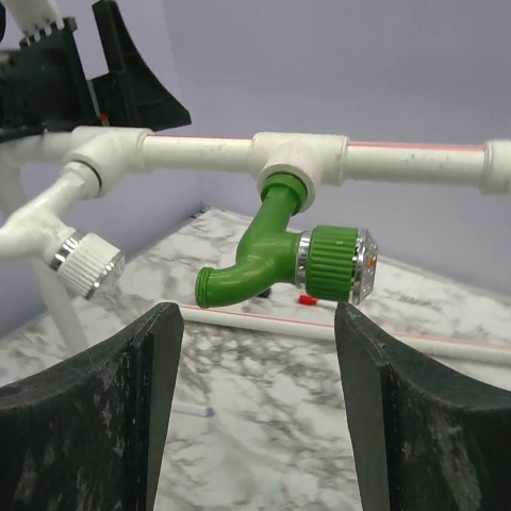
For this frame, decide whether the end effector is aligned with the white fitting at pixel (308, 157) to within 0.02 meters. no
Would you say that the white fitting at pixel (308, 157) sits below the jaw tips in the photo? No.
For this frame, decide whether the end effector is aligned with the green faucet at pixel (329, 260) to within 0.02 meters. no
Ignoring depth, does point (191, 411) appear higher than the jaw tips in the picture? No.
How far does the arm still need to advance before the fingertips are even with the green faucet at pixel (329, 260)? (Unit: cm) Approx. 4.0 centimeters.
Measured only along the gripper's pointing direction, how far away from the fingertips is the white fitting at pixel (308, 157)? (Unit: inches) Estimated 5.2 inches.
